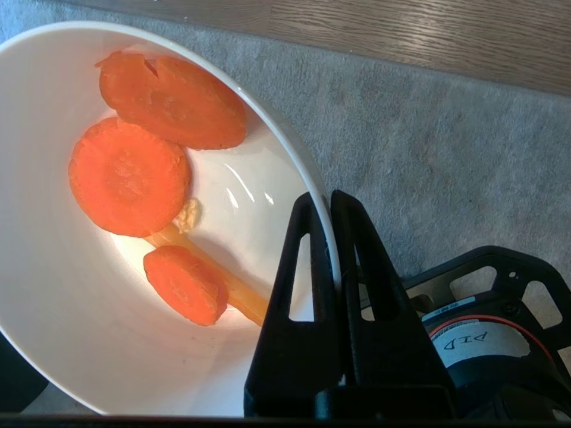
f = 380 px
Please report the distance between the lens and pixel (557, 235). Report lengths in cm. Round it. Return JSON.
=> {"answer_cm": 69}
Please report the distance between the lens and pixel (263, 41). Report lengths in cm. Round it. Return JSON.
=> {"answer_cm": 77}
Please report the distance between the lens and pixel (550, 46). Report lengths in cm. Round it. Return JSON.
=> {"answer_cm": 64}
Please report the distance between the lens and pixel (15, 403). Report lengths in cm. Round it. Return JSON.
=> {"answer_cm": 101}
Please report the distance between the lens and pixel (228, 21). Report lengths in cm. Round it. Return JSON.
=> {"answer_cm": 79}
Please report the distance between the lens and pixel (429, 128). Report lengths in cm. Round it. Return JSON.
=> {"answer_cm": 71}
